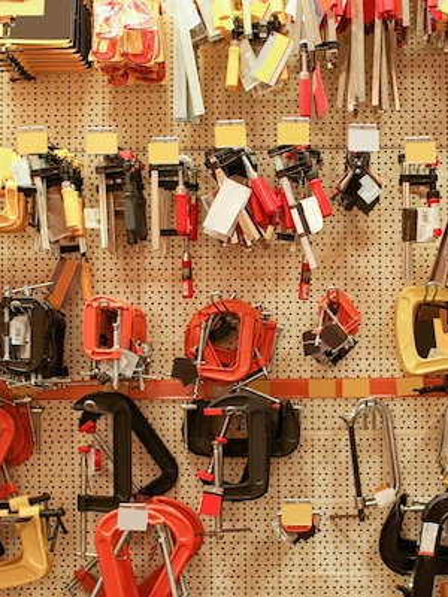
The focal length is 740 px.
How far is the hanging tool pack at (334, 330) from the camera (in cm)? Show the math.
Opposite edges: (348, 297), (315, 360)
Physical size ≈ 29.5 cm
Size in pixels = √((348 - 315)² + (360 - 297)²) = 71 px
Depth = focal length × physical size / size in pixels = 740 × 29.5 / 71 = 307.5 cm
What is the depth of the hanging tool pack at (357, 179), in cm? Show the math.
Opposite edges: (365, 152), (366, 215)
Physical size ≈ 25.4 cm
Size in pixels = √((366 - 365)² + (215 - 152)²) = 63 px
Depth = focal length × physical size / size in pixels = 740 × 25.4 / 63 = 298.3 cm
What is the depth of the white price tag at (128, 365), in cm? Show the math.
Opposite edges: (128, 350), (128, 378)
Physical size ≈ 11.0 cm
Size in pixels = 378 - 350 = 28 px
Depth = focal length × physical size / size in pixels = 740 × 11.0 / 28 = 290.7 cm
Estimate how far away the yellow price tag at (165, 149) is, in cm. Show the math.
Opposite edges: (146, 151), (180, 152)
Physical size ≈ 13.3 cm
Size in pixels = √((180 - 146)² + (152 - 151)²) = 34 px
Depth = focal length × physical size / size in pixels = 740 × 13.3 / 34 = 289.5 cm
